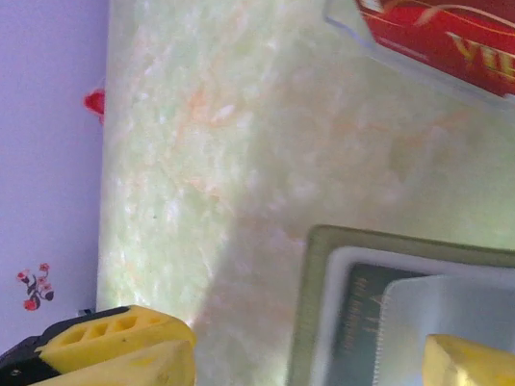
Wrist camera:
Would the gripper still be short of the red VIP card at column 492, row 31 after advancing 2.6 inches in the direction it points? No
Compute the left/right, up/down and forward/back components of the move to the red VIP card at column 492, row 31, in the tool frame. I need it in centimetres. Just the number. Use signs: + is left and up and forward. -5.3, 7.4, 4.8
